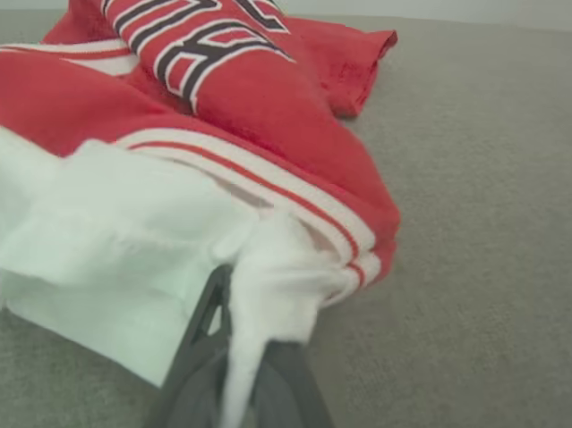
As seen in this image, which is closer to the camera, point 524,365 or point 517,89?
point 524,365

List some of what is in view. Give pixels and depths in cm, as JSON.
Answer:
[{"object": "garment", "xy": [212, 96], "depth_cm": 15.5}]

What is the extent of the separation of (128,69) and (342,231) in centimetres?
11.3

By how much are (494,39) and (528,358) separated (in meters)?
0.384

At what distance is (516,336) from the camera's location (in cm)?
18.1

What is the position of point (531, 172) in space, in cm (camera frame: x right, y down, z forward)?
(13.9, -2.3, 26.7)

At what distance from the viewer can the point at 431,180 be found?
9.39 inches

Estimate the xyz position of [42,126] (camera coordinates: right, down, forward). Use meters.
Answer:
(-0.080, -0.030, 0.138)

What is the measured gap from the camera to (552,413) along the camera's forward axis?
0.534ft

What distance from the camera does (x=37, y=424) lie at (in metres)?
0.113

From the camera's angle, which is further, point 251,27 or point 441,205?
point 441,205

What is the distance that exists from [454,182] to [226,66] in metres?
0.141

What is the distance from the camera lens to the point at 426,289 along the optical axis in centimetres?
18.6

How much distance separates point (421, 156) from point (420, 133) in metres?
0.023

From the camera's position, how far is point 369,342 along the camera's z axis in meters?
0.161

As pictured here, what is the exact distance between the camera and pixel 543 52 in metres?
0.469

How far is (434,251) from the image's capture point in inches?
7.99

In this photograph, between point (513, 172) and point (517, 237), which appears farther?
point (513, 172)
